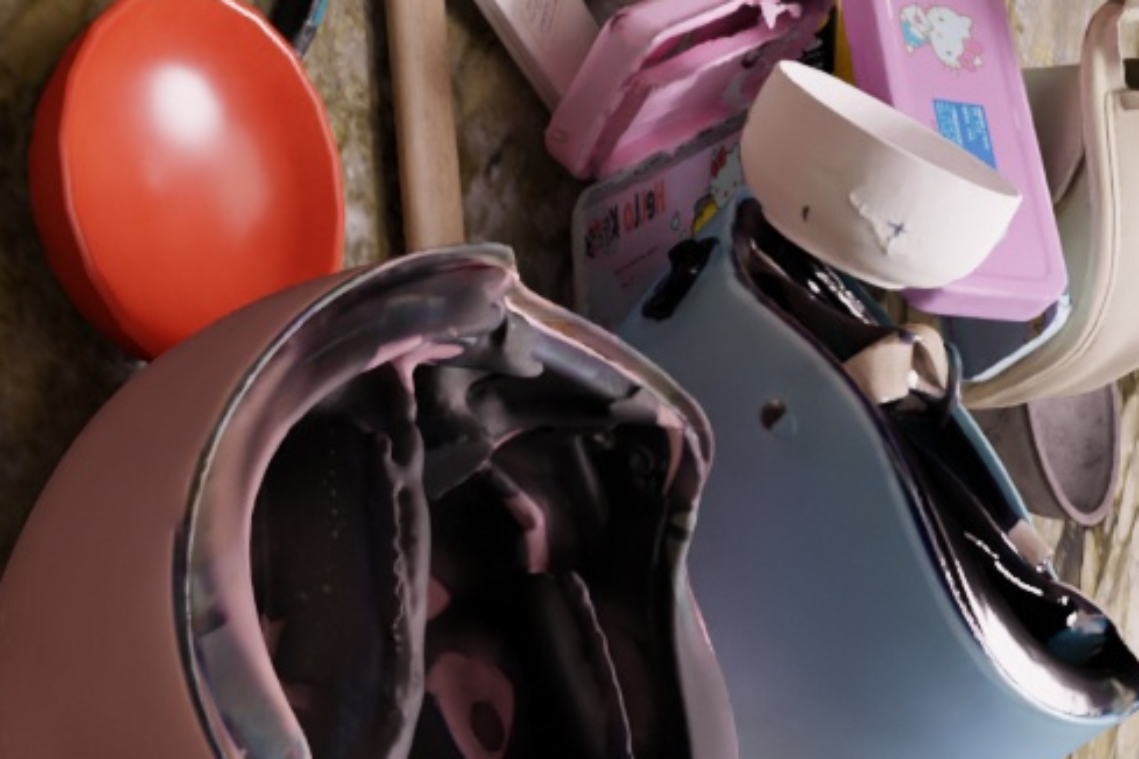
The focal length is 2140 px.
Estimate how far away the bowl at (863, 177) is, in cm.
78.6
